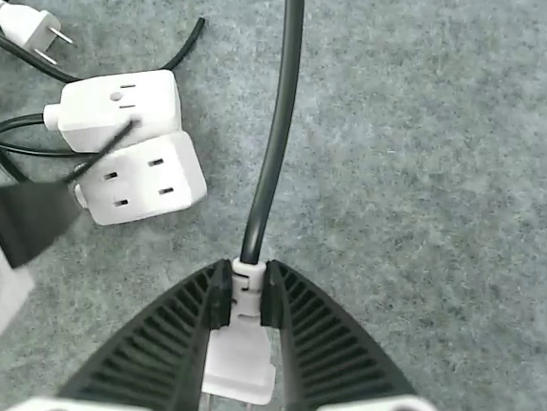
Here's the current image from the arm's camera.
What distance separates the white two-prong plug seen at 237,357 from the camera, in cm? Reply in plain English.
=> In camera coordinates, the white two-prong plug seen at 237,357 has a depth of 12 cm.
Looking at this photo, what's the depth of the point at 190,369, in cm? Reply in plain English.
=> From the lens, the point at 190,369 is about 9 cm away.
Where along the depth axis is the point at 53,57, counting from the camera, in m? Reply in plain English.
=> In camera coordinates, the point at 53,57 has a depth of 0.22 m.
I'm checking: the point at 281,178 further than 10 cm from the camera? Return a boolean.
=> true
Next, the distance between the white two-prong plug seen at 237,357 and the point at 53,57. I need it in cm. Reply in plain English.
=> As the crow flies, the white two-prong plug seen at 237,357 to the point at 53,57 is 18 cm.
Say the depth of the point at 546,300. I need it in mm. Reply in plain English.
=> The camera is separated from the point at 546,300 by 193 mm.
